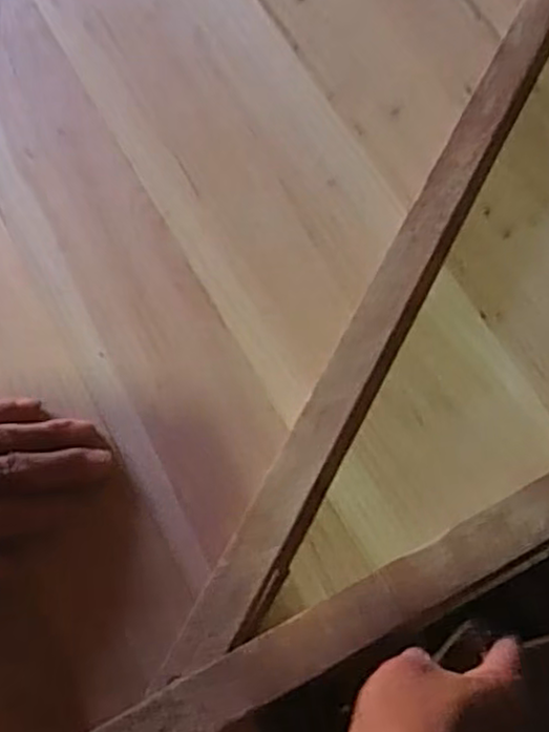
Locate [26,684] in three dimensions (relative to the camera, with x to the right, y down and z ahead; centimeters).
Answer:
(-14.3, 18.4, 41.7)

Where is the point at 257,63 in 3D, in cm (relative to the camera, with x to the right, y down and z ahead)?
(-1.2, -22.2, 57.5)

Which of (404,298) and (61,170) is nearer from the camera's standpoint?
(404,298)

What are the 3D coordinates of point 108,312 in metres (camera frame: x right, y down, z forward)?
(-0.107, -0.033, 0.487)

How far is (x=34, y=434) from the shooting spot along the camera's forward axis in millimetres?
429

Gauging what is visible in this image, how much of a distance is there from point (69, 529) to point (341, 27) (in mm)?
423

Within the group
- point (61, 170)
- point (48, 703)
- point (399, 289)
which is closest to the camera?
point (48, 703)

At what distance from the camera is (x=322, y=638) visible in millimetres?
385

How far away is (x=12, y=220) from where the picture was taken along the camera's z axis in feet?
1.706

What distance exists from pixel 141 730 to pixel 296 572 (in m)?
0.118

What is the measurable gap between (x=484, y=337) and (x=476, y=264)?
5.2 centimetres

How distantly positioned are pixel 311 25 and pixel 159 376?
0.313m

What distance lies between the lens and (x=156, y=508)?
43.8 cm

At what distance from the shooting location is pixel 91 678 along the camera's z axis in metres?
0.424

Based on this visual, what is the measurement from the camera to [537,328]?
19.14 inches

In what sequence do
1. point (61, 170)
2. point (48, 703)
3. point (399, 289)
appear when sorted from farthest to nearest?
point (61, 170), point (399, 289), point (48, 703)

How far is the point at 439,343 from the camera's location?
0.482 meters

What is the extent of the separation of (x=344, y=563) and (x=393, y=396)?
10.9 centimetres

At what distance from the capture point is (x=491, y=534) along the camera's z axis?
0.406m

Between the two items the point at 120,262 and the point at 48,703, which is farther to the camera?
the point at 120,262

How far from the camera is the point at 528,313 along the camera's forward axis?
1.609 ft

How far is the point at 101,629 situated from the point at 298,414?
172 mm

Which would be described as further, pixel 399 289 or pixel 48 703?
pixel 399 289
